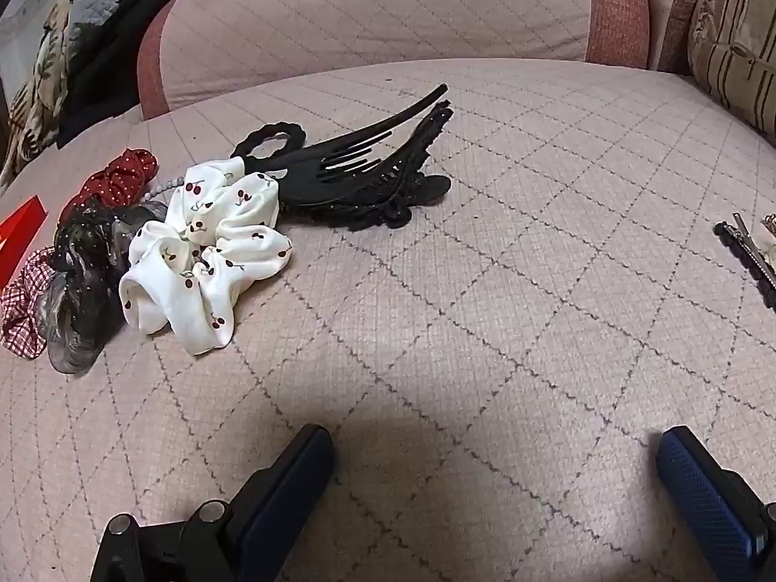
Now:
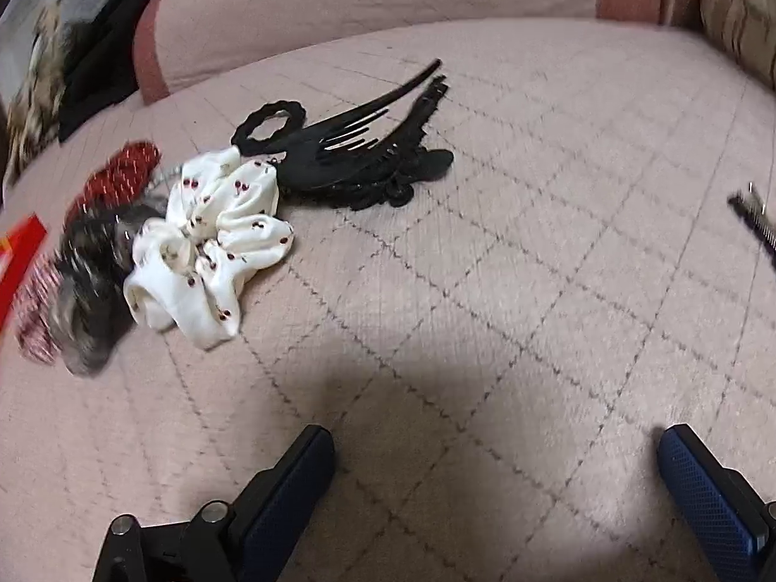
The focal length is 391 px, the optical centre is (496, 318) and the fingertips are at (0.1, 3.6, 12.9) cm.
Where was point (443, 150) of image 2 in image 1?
[440, 176]
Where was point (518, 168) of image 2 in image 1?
[513, 197]
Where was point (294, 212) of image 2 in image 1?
[292, 228]
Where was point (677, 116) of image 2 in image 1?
[666, 151]
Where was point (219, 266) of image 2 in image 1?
[217, 272]
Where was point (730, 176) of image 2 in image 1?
[716, 207]
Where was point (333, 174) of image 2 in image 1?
[334, 192]
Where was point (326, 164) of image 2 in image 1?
[326, 182]
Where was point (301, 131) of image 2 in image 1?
[302, 151]
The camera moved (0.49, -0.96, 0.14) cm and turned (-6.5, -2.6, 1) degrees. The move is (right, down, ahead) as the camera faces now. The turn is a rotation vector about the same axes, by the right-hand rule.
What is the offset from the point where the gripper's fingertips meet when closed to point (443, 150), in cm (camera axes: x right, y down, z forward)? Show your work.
In image 1: (440, 176)
Lens distortion: too large to triangulate
Estimated depth ≈ 17.9 cm
Right of the camera ≈ -2.7 cm
Down from the camera ≈ -8.3 cm
From the fingertips = (right, down, depth) − fingertips = (-2.7, -8.3, 17.9) − (0.1, 3.6, 12.9) = (-2.8, -11.9, 5.0) cm
Would closing now pinch that exact spot? no
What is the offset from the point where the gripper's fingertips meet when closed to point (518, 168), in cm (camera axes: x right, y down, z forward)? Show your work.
In image 1: (513, 197)
Lens distortion: too large to triangulate
Estimated depth ≈ 18.1 cm
Right of the camera ≈ 1.1 cm
Down from the camera ≈ -7.3 cm
From the fingertips = (right, down, depth) − fingertips = (1.1, -7.3, 18.1) − (0.1, 3.6, 12.9) = (1.0, -10.9, 5.2) cm
Would closing now pinch that exact spot? no
